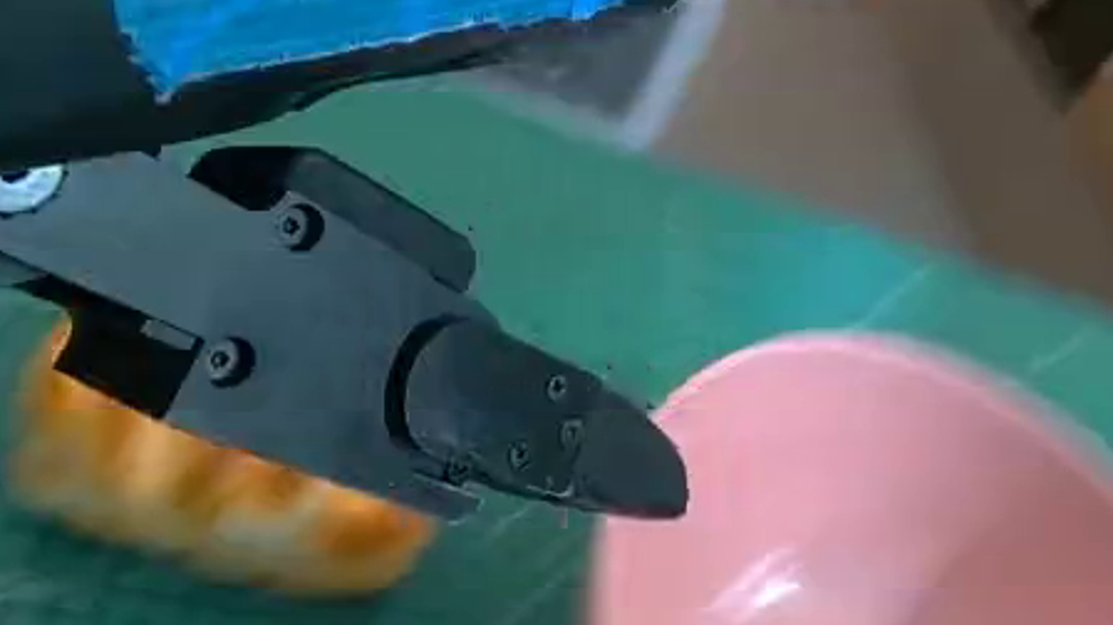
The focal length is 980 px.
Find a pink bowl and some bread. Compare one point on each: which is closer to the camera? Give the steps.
Pink bowl: at (938, 569), depth ≈ 32.0 cm
Bread: at (204, 497), depth ≈ 23.9 cm
Comparison: 23.9 < 32.0
Closer: bread
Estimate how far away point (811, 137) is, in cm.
204.8
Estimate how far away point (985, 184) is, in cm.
222.6
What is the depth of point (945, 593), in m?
0.32
